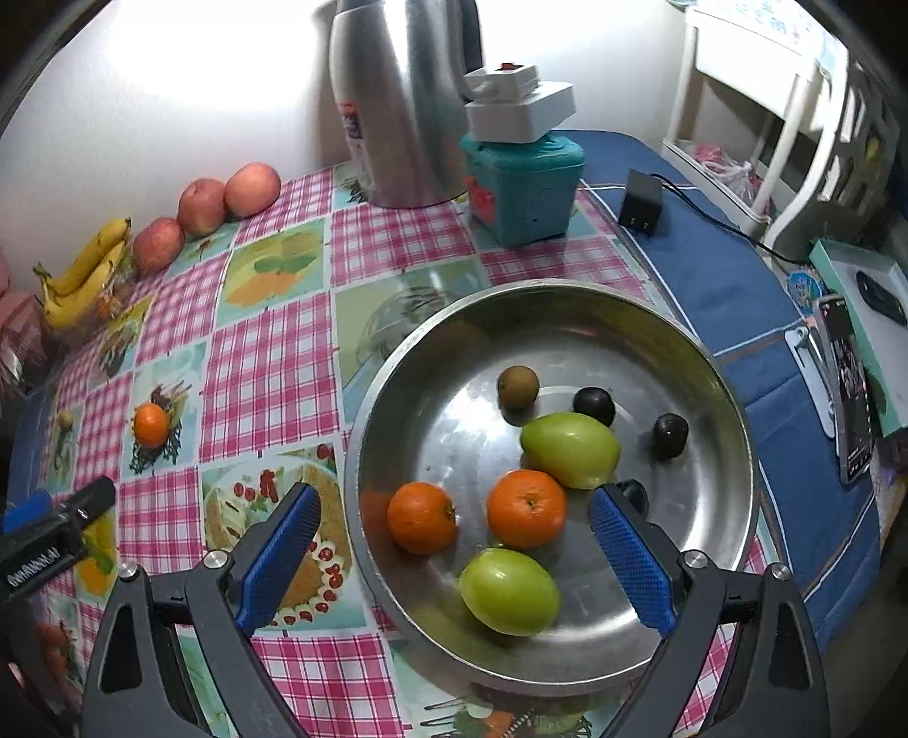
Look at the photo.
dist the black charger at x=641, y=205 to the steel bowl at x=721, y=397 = 19.0 cm
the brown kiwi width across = 2.3 cm
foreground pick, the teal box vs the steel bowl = The steel bowl
